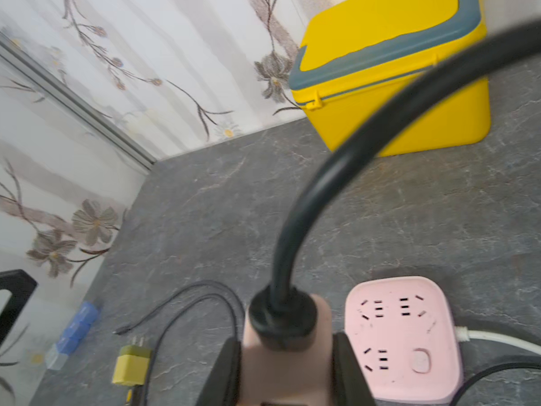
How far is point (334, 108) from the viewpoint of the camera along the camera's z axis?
373mm

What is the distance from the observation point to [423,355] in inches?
10.39

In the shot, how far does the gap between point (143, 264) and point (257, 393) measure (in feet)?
2.078

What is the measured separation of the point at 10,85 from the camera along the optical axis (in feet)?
2.201

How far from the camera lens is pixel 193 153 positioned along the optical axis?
78.1 centimetres

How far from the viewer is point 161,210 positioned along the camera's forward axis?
724 mm

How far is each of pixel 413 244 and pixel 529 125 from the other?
0.184 m

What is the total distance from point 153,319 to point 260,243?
23.2 centimetres

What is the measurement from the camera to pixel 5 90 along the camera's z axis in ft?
2.178

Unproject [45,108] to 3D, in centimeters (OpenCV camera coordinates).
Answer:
(-52.8, -20.9, 72.0)

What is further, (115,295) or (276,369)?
(115,295)

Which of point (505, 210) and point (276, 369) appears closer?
point (276, 369)

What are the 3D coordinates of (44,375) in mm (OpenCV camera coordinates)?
(-454, 322, 645)

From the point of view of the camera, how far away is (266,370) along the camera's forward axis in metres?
0.080

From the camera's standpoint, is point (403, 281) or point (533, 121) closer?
point (403, 281)

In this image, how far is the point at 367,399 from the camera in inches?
2.68

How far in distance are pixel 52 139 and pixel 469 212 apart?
85.1cm

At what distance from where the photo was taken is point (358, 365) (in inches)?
3.04

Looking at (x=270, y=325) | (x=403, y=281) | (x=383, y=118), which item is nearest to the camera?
(x=383, y=118)

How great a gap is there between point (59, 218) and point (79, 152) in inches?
6.23

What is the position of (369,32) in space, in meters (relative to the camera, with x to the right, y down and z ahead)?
(0.113, -0.181, 0.330)

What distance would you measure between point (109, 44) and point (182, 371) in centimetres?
58.4

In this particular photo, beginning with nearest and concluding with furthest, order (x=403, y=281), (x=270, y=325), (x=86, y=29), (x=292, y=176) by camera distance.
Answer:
(x=270, y=325) < (x=403, y=281) < (x=292, y=176) < (x=86, y=29)
